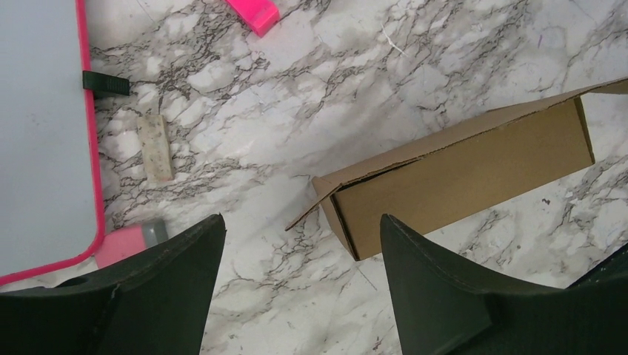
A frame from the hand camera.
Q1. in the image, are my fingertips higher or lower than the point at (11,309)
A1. Higher.

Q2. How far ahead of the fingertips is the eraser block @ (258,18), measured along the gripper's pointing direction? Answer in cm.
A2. About 18.5 centimeters.

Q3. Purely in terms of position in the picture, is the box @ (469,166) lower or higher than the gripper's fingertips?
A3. Higher.

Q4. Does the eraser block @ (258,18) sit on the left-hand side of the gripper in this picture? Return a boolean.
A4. True

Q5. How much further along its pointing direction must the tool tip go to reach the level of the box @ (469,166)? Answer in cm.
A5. About 5.6 centimeters.

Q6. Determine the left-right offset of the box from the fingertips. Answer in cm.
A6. Right by 10.6 centimeters.

